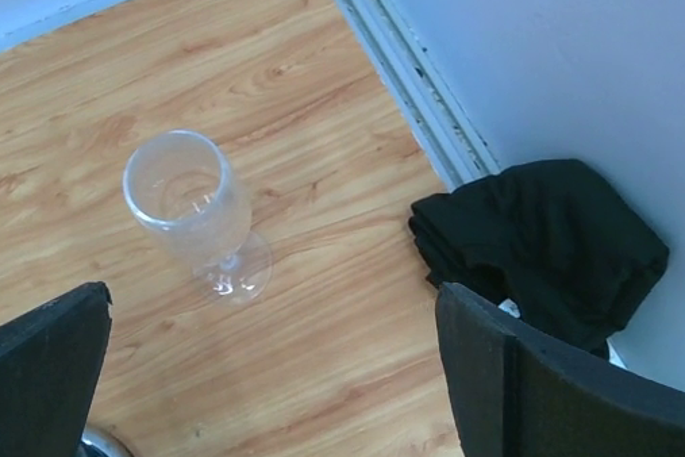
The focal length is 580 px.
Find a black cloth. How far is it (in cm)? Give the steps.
Pixel: (535, 235)
Edge pixels: (439, 193), (652, 285)
Span in pixels = sqrt((652 - 439)^2 + (285 - 193)^2) = 232 px
Physical span: about 16.0 cm
Distance from the camera = focal length * physical span / span in pixels = 580 * 16.0 / 232 = 40.0 cm
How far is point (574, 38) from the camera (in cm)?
37.7
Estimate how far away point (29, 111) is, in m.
0.56
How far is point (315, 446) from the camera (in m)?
0.43
